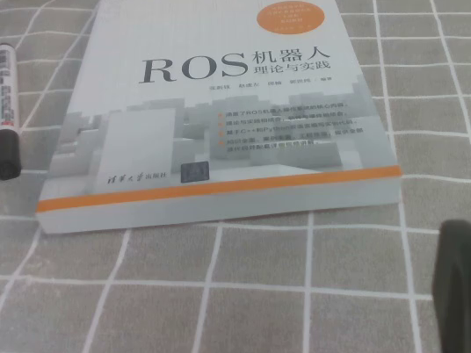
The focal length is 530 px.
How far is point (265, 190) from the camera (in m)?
0.272
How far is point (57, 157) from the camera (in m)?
0.295
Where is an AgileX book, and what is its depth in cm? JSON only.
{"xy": [221, 104], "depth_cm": 32.3}
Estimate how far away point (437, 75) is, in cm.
37.5
